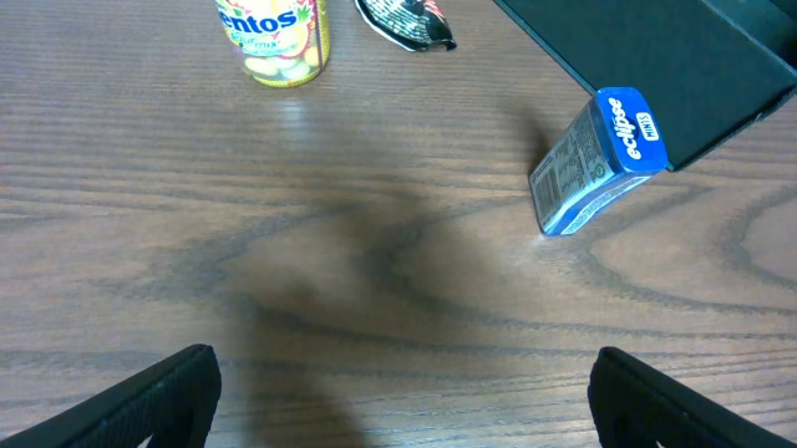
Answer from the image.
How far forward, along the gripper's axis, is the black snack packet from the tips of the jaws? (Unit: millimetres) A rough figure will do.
Approx. 213 millimetres.
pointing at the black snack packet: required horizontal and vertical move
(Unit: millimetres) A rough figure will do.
4 millimetres to the right and 76 millimetres up, then it's aligned.
